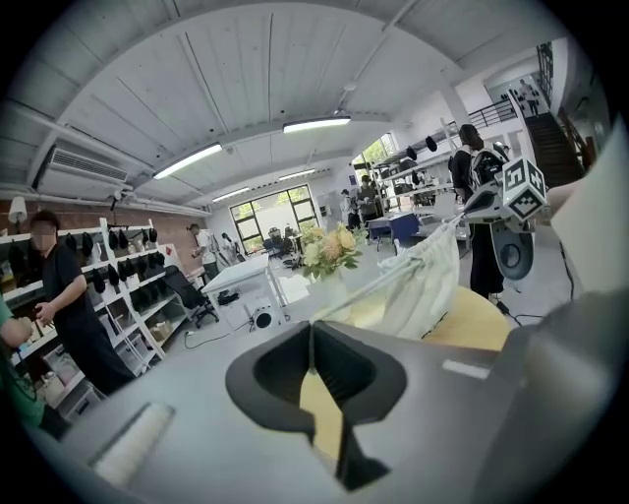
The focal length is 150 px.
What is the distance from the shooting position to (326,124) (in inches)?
81.48

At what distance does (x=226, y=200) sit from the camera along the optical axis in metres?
4.49

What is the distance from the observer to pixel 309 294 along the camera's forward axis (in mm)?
2319

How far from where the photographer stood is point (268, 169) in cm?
395.5

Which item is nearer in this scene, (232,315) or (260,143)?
(232,315)

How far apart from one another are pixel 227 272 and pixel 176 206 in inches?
128.23

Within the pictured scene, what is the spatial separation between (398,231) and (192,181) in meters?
4.74

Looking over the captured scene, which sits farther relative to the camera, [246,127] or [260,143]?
[260,143]

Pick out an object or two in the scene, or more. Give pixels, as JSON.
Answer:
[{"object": "bag", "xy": [418, 286]}]

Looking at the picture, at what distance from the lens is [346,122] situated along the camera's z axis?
2.10 metres

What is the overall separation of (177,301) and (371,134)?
19.878ft

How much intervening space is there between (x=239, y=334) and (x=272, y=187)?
4451mm

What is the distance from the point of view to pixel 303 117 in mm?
2184

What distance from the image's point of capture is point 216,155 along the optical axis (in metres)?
2.42

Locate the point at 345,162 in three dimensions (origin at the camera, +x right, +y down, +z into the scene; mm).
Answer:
(1325, -3177, 4959)

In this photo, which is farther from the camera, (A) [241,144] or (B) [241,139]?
(A) [241,144]

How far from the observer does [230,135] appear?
1.95m

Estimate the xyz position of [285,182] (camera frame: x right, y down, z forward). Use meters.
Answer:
(-0.833, -2.278, 4.821)
